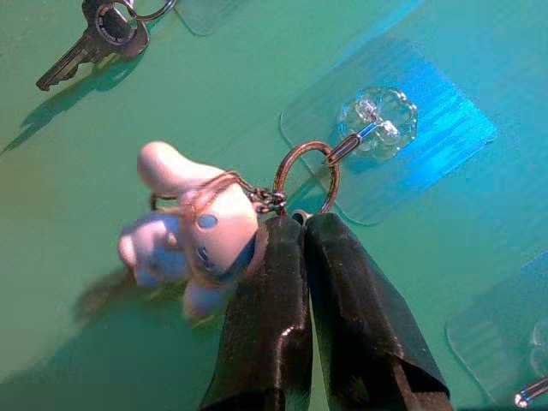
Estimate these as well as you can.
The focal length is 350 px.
more remote of the white figurine charm at pixel <202, 231> and pixel <294, 331> - the white figurine charm at pixel <202, 231>
pixel <84, 174> to the white figurine charm at pixel <202, 231> dist - 9 cm
pixel <378, 229> observed depth - 11 cm
pixel <44, 329> camera distance - 14 cm
larger camera distance pixel <84, 174> or pixel <420, 305> - pixel <84, 174>
pixel <420, 305> to pixel <378, 229> dist - 3 cm
sensor-to-pixel <80, 62> distance - 15 cm
distance camera to pixel <279, 150> - 13 cm
